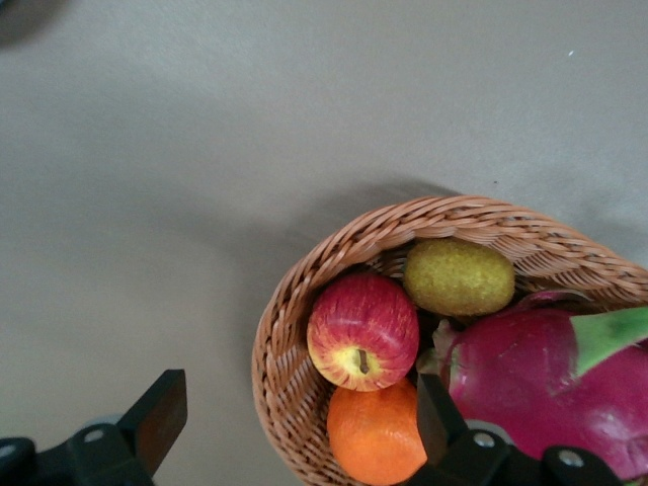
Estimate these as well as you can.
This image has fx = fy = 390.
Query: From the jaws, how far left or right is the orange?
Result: Around 4.1 cm right.
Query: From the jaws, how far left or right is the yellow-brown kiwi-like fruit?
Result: Around 8.4 cm right.
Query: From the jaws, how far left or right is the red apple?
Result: Around 3.0 cm right.
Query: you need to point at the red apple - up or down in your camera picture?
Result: Camera frame says up.
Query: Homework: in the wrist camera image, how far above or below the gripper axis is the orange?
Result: Move 6.8 cm down.
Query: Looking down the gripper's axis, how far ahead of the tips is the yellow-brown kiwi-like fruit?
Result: About 6.8 cm, forward only.
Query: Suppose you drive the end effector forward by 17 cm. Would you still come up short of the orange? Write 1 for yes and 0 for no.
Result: 0
